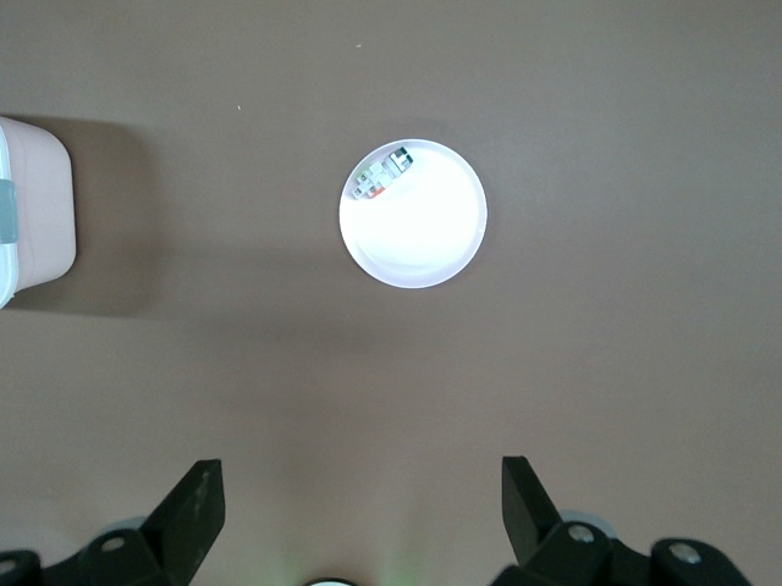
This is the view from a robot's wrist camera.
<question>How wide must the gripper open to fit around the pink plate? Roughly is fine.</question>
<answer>186 millimetres</answer>
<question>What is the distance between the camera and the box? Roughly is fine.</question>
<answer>525 millimetres</answer>
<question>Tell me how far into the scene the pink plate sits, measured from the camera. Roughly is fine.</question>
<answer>613 millimetres</answer>
